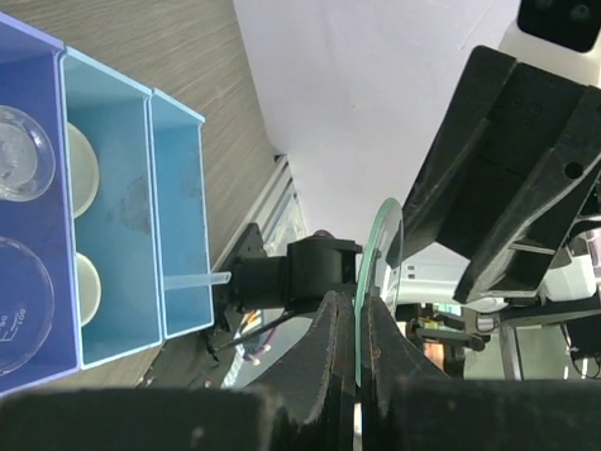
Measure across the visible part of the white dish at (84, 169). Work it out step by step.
Physical size ≈ 4.9 cm
Opposite edges: (82, 134), (86, 209)
Size in pixels = √((86 − 82)² + (209 − 134)²) = 75 px
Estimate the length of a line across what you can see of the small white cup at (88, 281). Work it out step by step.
Physical size ≈ 3.9 cm
Opposite edges: (87, 258), (91, 321)
Size in pixels = √((91 − 87)² + (321 − 258)²) = 63 px
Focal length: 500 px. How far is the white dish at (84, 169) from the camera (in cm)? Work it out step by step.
Distance from the camera = focal length × physical size / size in pixels = 500 × 4.9 / 75 = 32.7 cm
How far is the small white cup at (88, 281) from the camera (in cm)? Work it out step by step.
Distance from the camera = focal length × physical size / size in pixels = 500 × 3.9 / 63 = 31.0 cm
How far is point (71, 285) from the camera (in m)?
0.246
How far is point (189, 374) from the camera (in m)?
0.485
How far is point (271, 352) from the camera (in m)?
0.699
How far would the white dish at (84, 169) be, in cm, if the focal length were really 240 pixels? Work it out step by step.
Distance from the camera = focal length × physical size / size in pixels = 240 × 4.9 / 75 = 15.7 cm
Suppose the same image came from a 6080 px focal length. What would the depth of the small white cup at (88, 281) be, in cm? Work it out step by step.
Distance from the camera = focal length × physical size / size in pixels = 6080 × 3.9 / 63 = 376.4 cm
